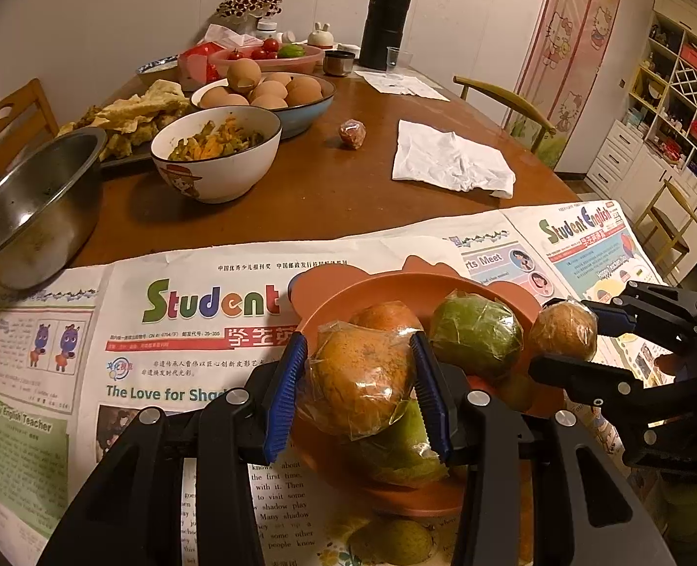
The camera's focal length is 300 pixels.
The camera is separated from the egg bowl @ column 268, row 93 by twelve inches.
Weighing the orange plate @ column 326, row 293 against the white cloth @ column 449, row 160 for camera distance, the nearer is the orange plate.
The camera sees the newspaper @ column 185, row 328 at a depth of six inches.
The black flask @ column 386, row 19 appears at a camera distance of twenty-one inches.
The distance between the lens and the wrapped orange @ column 362, row 382 is four inches.
Between the point at column 321, row 335 and the point at column 339, row 38, the one that comes first in depth is the point at column 321, row 335.
